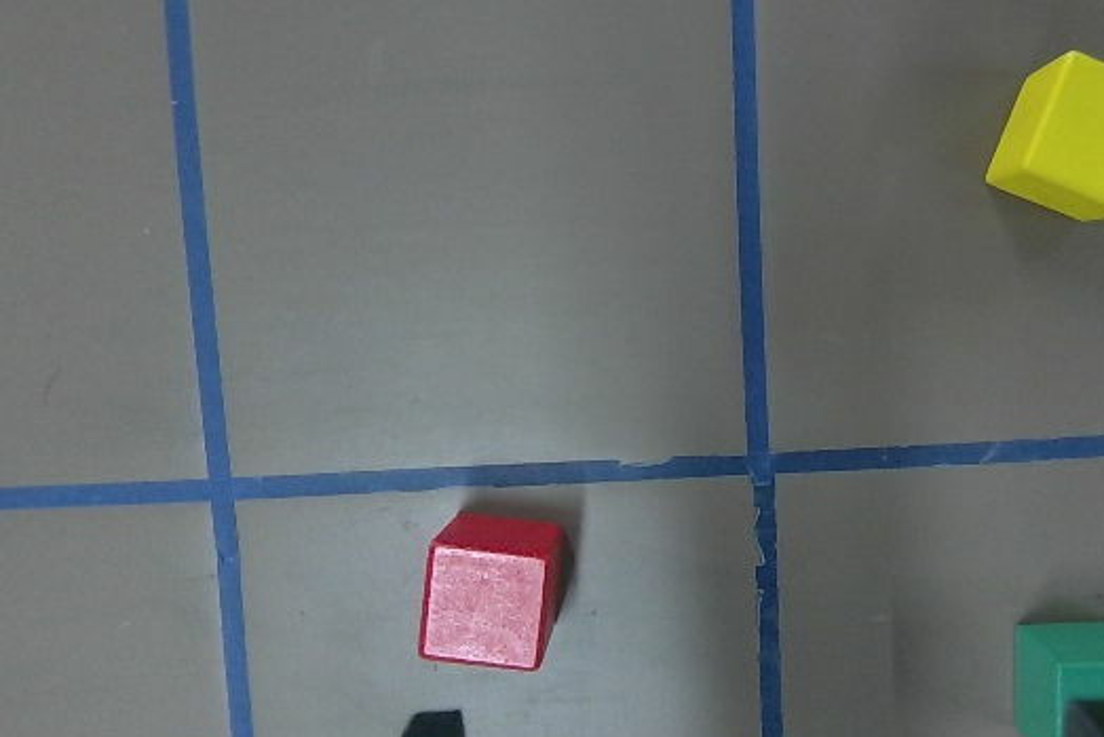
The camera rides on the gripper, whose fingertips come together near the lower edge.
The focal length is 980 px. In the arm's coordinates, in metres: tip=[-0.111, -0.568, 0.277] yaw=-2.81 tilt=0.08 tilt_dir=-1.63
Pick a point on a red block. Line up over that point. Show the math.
Red block: at (495, 571)
Going straight down, the gripper lands at: (695, 482)
Offset right in the picture ≈ -0.081 m
Offset up in the picture ≈ -0.026 m
Picture right, in the arm's axes = (cos(yaw), sin(yaw)) = (cos(-2.81), sin(-2.81)) = (-0.946, -0.326)
Picture up, in the arm's axes = (-sin(yaw), cos(yaw)) = (0.326, -0.946)
Move = offset right · picture right + offset up · picture up = -0.081 · (-0.946, -0.326) + (-0.026) · (0.326, -0.946) = (0.068, 0.051) m
Target = tip + move = (-0.111, -0.568) + (0.068, 0.051) = (-0.043, -0.517) m
Length of the move = √(0.068² + 0.051²) = 0.085 m
Already lined up (within 0.02 m)? 0.085 ≥ 0.02, so no
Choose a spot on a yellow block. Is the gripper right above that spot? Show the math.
Yellow block: at (1090, 127)
Going straight down, the gripper lands at: (695, 482)
Offset right in the picture ≈ 0.154 m
Offset up in the picture ≈ 0.141 m
Picture right, in the arm's axes = (cos(yaw), sin(yaw)) = (cos(-2.81), sin(-2.81)) = (-0.946, -0.326)
Picture up, in the arm's axes = (-sin(yaw), cos(yaw)) = (0.326, -0.946)
Move = offset right · picture right + offset up · picture up = 0.154 · (-0.946, -0.326) + 0.141 · (0.326, -0.946) = (-0.100, -0.184) m
Target = tip + move = (-0.111, -0.568) + (-0.100, -0.184) = (-0.211, -0.752) m
Length of the move = √((-0.100)² + (-0.184)²) = 0.209 m
Lined up (within 0.02 m)? 0.209 ≥ 0.02, so no
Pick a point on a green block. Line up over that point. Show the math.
Green block: at (1071, 662)
Going straight down, the gripper lands at: (695, 482)
Offset right in the picture ≈ 0.151 m
Offset up in the picture ≈ -0.072 m
Picture right, in the arm's axes = (cos(yaw), sin(yaw)) = (cos(-2.81), sin(-2.81)) = (-0.946, -0.326)
Picture up, in the arm's axes = (-sin(yaw), cos(yaw)) = (0.326, -0.946)
Move = offset right · picture right + offset up · picture up = 0.151 · (-0.946, -0.326) + (-0.072) · (0.326, -0.946) = (-0.166, 0.019) m
Target = tip + move = (-0.111, -0.568) + (-0.166, 0.019) = (-0.277, -0.549) m
Length of the move = √((-0.166)² + 0.019²) = 0.167 m
Already lined up (within 0.02 m)? 0.167 ≥ 0.02, so no
